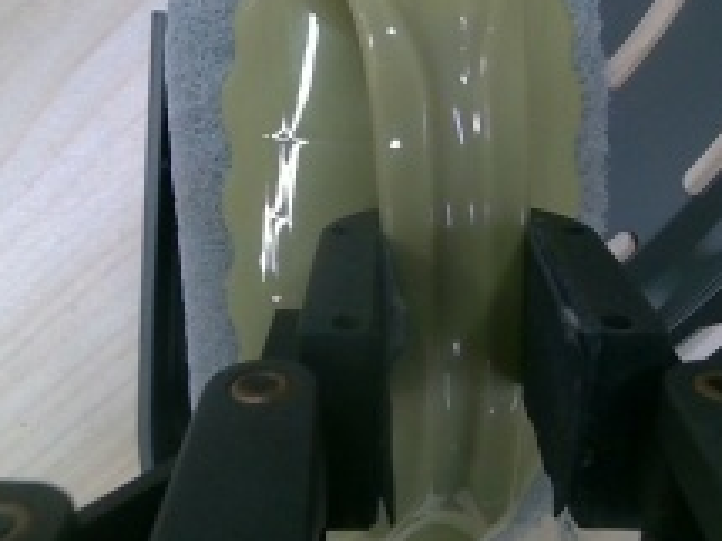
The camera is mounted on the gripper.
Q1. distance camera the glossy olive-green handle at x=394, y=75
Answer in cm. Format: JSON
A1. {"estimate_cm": 9.0}

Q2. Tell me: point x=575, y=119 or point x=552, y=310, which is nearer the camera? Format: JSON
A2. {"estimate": "point x=552, y=310"}

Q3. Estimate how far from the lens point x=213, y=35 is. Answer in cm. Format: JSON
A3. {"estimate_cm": 10.5}

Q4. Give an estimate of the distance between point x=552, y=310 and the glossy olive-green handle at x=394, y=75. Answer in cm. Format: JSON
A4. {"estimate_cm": 3.5}

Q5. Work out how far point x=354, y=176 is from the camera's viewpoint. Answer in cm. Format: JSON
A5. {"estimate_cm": 10.2}

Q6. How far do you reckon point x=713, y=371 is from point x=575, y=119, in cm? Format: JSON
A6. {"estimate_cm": 5.6}

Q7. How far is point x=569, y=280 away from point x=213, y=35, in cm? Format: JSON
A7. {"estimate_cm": 6.2}

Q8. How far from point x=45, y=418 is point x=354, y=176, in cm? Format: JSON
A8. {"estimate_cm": 14.4}

